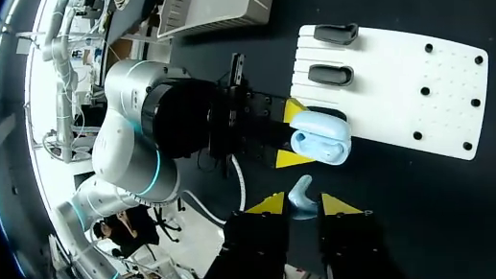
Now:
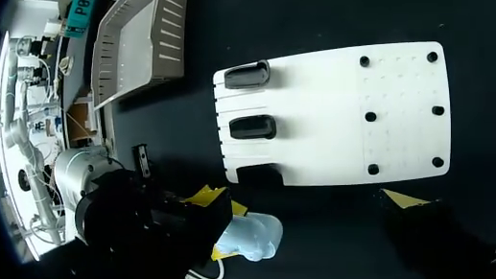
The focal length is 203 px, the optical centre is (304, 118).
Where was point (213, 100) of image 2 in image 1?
[295, 47]
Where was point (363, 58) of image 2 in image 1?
[428, 45]
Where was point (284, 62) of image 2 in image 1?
[364, 32]
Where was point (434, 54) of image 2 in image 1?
[480, 58]
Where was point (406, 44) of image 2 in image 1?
[461, 45]
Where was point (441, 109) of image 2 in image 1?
[478, 102]
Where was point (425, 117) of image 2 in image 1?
[465, 105]
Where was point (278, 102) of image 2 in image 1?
[354, 61]
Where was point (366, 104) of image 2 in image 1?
[423, 81]
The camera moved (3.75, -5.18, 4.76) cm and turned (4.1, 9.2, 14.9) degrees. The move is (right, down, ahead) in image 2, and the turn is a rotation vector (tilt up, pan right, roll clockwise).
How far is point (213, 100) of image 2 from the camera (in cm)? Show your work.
Same point in image 1: (295, 47)
Lens distortion: too large to triangulate
Estimated depth: about 27.5 cm
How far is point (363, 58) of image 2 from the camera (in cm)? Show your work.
Same point in image 1: (428, 45)
Lens distortion: too large to triangulate
Estimated depth: about 20.7 cm
